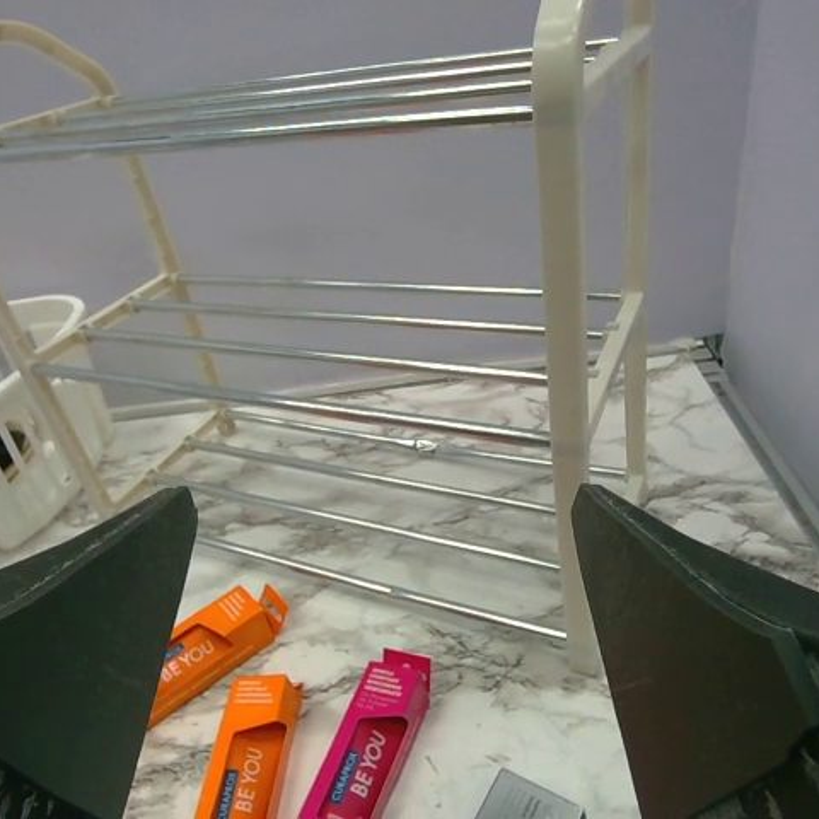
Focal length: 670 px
**Hey, can you tell me whether the gripper is to the left of the orange carton at [219, 638]? True or false?**
false

**In the picture, is the orange carton at [219, 638] further left or further right than the pink carton at [371, 749]?**
left

